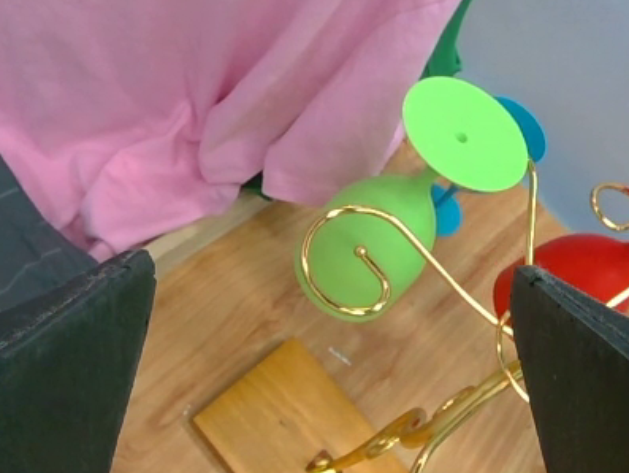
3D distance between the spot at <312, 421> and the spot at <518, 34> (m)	0.541
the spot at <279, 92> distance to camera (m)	0.454
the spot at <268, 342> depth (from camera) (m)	0.600
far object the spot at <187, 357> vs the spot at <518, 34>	spot at <518, 34>
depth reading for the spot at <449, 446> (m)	0.614
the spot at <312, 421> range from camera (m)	0.558
